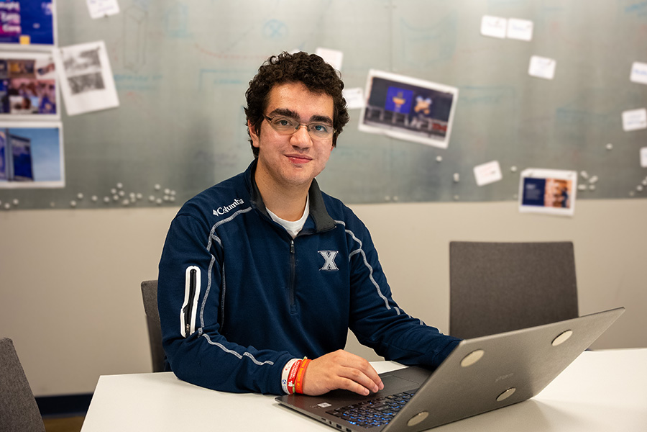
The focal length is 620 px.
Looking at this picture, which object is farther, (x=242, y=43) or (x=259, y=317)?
(x=242, y=43)

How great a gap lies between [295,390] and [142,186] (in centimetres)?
187

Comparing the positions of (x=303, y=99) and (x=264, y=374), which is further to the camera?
(x=303, y=99)

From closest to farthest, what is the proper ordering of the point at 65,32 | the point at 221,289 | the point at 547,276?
the point at 221,289 < the point at 547,276 < the point at 65,32

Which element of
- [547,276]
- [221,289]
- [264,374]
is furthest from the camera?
[547,276]

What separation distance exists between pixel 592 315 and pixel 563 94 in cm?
233

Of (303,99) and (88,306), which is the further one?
(88,306)

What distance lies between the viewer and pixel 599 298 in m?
3.15

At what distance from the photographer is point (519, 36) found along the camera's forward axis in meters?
3.01

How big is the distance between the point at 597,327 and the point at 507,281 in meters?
1.04

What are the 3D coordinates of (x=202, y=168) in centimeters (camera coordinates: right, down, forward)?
(-55, -22, 281)

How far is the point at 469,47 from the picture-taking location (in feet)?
9.79

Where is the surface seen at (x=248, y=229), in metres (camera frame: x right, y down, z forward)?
(-0.18, 0.03, 1.45)

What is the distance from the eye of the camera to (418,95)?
2959mm

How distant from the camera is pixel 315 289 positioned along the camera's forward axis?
1.48m

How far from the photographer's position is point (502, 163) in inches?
120

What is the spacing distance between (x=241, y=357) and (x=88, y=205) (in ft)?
5.99

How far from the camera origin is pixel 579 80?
3.07 meters

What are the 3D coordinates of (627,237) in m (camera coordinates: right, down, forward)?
(1.54, 0.11, 3.14)

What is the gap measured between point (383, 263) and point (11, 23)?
196cm

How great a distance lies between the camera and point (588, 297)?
3.14m

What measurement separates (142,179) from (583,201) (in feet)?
6.98

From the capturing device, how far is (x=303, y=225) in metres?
1.50
